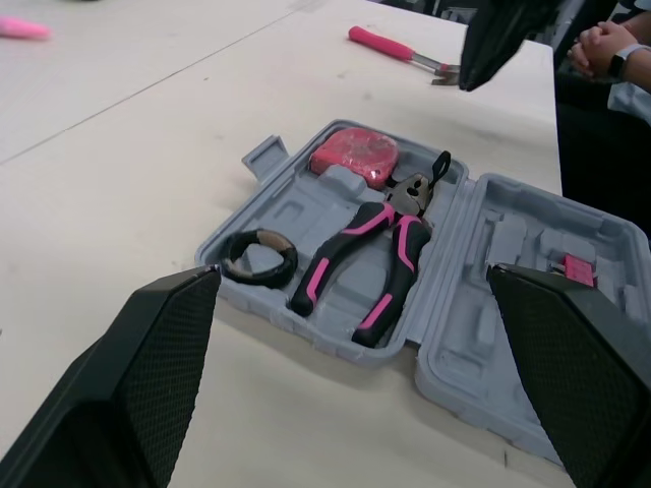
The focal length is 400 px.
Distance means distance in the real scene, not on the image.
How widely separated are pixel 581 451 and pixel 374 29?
25.64 inches

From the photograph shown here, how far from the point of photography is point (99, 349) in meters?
0.06

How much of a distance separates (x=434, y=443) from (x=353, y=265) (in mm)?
106

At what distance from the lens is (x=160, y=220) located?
0.864 feet

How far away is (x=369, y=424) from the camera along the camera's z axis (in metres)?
0.18

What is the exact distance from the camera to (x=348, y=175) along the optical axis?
0.29 m

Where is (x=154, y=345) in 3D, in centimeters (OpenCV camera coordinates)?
(-2.8, 1.6, 6.6)

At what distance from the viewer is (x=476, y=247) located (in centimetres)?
25.9

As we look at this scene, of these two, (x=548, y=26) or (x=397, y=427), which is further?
(x=548, y=26)

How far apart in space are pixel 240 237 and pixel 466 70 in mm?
175

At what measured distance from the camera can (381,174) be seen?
0.977ft

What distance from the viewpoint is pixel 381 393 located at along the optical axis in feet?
0.65

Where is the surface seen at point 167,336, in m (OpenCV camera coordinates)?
(-0.028, 0.016, 0.071)

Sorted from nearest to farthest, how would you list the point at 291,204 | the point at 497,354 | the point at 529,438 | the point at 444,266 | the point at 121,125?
1. the point at 529,438
2. the point at 497,354
3. the point at 444,266
4. the point at 291,204
5. the point at 121,125

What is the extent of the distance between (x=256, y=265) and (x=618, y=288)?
228mm

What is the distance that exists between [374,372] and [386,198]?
0.429ft

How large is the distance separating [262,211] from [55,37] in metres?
0.39

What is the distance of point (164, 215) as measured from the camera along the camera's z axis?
0.27 m

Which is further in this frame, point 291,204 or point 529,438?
point 291,204

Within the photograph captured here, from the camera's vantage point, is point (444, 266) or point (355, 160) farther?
point (355, 160)

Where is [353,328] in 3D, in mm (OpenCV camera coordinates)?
(16, 45, 217)

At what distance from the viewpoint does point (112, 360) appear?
6.1cm

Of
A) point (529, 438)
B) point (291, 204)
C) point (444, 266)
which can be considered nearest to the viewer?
point (529, 438)
